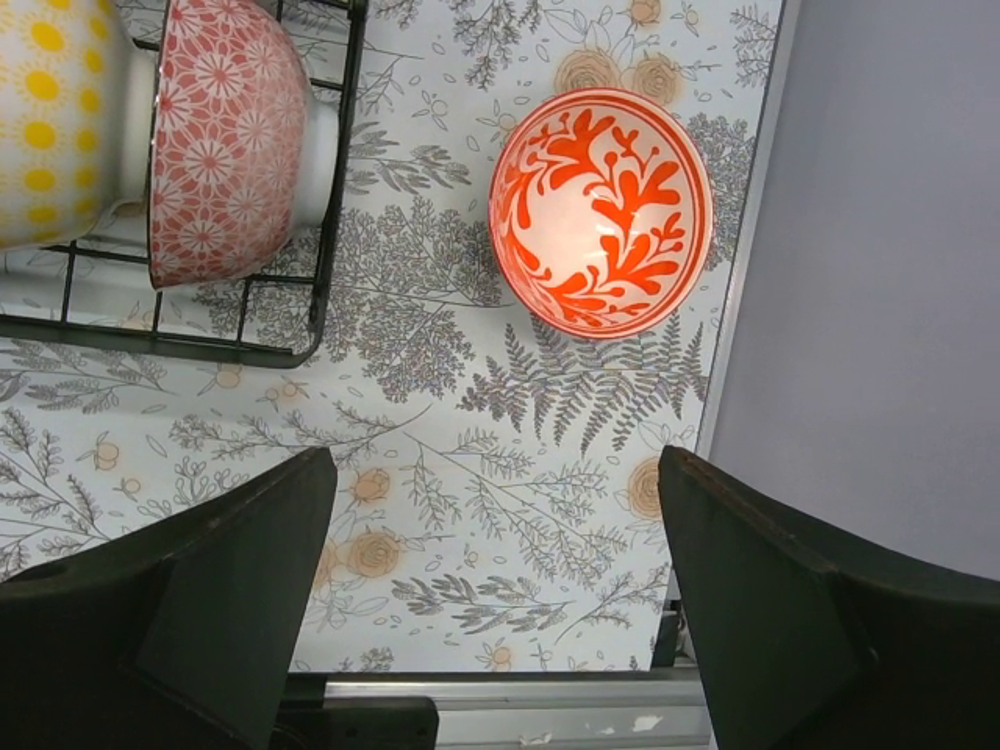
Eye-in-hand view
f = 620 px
What's the approach-axis offset to the red-patterned bowl seen at x=599, y=191 from the fingertips? Give it in meters. Return JSON.
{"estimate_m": 0.208}

From the wrist camera, does the red-patterned bowl seen at x=599, y=191 show up left or right of the gripper? Return JSON.
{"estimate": "right"}

